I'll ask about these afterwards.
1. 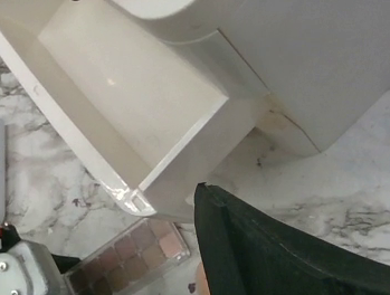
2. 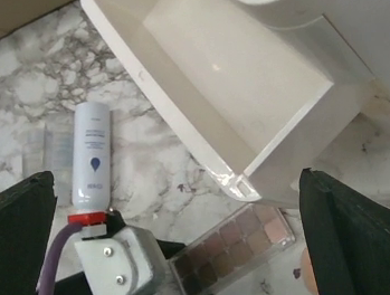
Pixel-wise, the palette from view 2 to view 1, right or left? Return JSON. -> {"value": "left"}
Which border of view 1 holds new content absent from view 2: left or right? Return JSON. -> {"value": "right"}
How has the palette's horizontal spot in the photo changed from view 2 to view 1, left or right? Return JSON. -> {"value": "left"}
